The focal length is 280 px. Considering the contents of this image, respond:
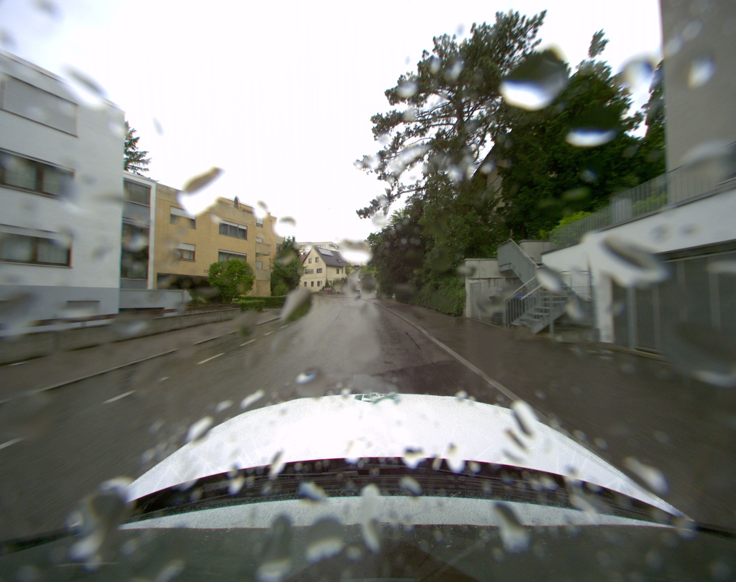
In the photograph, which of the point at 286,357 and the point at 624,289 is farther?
the point at 624,289

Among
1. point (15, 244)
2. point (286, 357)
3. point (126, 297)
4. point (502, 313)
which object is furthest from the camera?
point (126, 297)

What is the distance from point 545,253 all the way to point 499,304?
3575 millimetres

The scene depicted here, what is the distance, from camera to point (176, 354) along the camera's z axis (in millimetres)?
7013

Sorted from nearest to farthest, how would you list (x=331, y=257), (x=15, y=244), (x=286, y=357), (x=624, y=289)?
(x=286, y=357) < (x=624, y=289) < (x=15, y=244) < (x=331, y=257)

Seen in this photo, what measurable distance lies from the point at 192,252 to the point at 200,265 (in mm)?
1187

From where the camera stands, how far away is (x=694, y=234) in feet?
18.1

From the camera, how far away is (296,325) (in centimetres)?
1289

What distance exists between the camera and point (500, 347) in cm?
695

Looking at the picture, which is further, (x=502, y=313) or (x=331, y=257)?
(x=331, y=257)

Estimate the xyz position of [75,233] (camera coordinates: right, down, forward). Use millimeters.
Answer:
(-12581, -2320, 11647)

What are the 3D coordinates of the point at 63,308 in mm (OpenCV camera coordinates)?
(-12709, 789, 11294)

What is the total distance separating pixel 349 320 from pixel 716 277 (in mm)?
11916

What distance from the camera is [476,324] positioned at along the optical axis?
35.1 feet

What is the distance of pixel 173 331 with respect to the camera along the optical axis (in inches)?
397

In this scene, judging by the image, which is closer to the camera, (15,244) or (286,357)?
(286,357)

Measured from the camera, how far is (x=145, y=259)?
20.2 metres

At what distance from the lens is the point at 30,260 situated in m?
10.8

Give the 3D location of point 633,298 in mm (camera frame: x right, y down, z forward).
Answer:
(6824, 226, 7210)

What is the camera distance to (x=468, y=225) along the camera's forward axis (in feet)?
50.5

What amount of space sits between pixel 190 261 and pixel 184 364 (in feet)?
68.6

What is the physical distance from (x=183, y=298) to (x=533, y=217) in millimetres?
22052

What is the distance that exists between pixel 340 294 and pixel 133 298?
4572 cm
